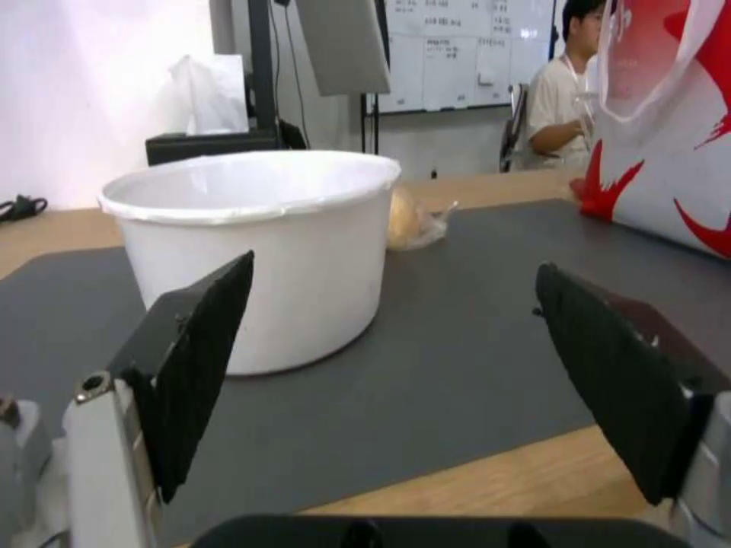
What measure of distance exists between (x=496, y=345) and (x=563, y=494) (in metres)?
0.112

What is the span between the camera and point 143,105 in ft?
2.215

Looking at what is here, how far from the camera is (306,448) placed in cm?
20.8

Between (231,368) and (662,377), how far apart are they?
24.0cm

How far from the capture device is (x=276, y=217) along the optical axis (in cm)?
22.1

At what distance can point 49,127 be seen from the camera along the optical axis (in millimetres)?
646

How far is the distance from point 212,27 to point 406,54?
2378mm

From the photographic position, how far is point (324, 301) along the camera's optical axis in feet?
0.853

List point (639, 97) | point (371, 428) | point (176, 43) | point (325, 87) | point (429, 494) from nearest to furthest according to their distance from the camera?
point (429, 494), point (371, 428), point (639, 97), point (176, 43), point (325, 87)

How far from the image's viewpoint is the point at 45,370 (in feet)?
0.862

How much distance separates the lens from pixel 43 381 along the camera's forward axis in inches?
9.89

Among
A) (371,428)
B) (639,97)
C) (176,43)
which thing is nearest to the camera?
(371,428)

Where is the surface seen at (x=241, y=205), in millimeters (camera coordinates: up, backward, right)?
(57, -396, -132)

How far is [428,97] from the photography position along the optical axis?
2903mm

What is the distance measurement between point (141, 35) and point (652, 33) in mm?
758

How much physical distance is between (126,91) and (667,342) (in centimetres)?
80.9

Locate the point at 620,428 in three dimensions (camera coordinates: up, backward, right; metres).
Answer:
(-0.029, -0.094, 0.066)

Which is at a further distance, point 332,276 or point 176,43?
point 176,43

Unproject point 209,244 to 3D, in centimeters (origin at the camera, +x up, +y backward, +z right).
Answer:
(1.5, -22.0, -9.3)

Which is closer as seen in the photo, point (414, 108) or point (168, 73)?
point (168, 73)

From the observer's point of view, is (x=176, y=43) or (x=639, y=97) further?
(x=176, y=43)

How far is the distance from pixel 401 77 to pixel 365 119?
36.2 cm

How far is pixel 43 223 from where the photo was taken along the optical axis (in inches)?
23.63
